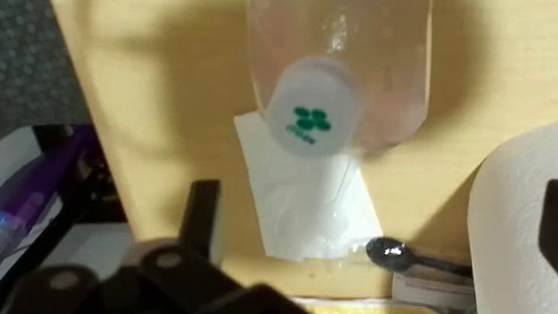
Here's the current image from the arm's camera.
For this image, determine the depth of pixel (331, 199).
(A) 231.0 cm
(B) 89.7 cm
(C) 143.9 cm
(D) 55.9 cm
(D)
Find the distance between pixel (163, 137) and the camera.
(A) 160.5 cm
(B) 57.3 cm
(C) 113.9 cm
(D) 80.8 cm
(B)
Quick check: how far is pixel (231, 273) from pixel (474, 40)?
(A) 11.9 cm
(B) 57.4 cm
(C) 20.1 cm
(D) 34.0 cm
(D)
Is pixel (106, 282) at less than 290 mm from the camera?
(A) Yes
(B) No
(A)
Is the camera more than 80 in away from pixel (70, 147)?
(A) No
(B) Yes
(A)
